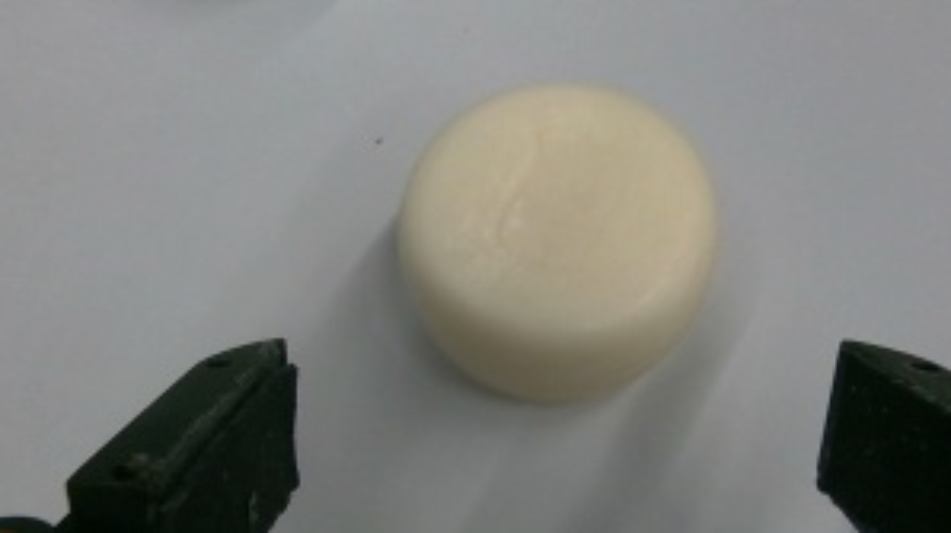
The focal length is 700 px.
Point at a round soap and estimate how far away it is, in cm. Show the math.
Location: (556, 215)
Endpoints: (400, 244), (713, 244)
Size in the image = 713 - 400 = 313 px
True size ≈ 6.1 cm
Depth = focal length · true size / size in the image = 700 · 6.1 / 313 = 13.6 cm
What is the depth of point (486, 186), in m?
0.137
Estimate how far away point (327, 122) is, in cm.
19.5
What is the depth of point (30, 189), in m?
0.187
